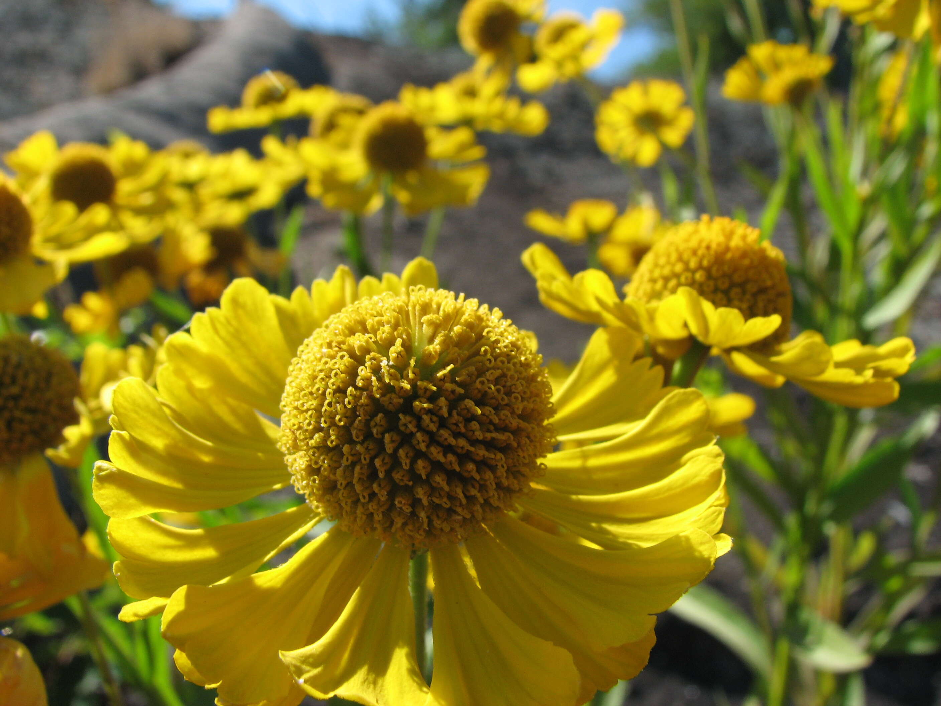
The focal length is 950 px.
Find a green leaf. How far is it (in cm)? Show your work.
Pixel: (725, 625)
Edges: (686, 593), (771, 664)
Size in the image = √((771 − 686)² + (664 − 593)²) = 111 px
Actual size ≈ 1.6 cm
Distance = focal length × actual size ÷ size in the image = 950 × 1.6 ÷ 111 = 13.7 cm
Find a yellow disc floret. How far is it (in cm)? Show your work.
Pixel: (416, 417)
Edges: (280, 440), (549, 394)
Size in the image = √((549 − 280)² + (440 − 394)²) = 273 px
Actual size ≈ 2.1 cm
Distance = focal length × actual size ÷ size in the image = 950 × 2.1 ÷ 273 = 7.3 cm
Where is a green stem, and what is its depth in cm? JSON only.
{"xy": [420, 603], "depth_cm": 7.4}
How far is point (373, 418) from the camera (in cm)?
7.3
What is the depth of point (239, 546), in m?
0.075
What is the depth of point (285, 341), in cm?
8.3
